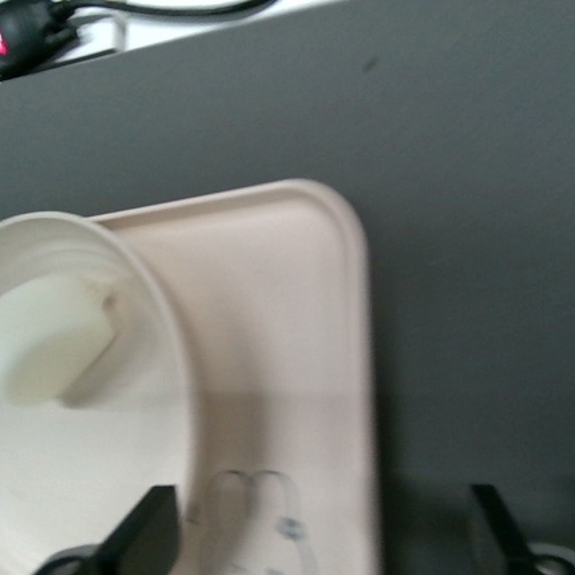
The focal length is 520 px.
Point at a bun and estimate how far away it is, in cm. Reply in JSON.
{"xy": [44, 341], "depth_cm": 21.1}
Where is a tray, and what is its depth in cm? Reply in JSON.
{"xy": [304, 308], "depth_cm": 21.0}
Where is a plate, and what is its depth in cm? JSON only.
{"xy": [166, 305], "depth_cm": 23.0}
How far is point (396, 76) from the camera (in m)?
0.207
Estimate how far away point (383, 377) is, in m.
0.200
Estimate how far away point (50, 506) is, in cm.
25.2
